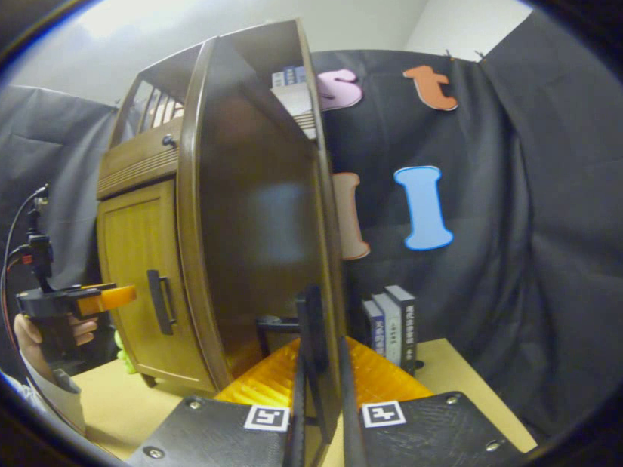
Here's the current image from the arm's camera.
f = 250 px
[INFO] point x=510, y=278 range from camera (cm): 65.5
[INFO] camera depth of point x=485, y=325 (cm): 67.4
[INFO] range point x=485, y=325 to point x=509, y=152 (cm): 76.0
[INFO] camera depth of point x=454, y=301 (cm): 70.6
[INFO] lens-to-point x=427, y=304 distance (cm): 73.0
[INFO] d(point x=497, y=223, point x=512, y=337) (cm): 55.0
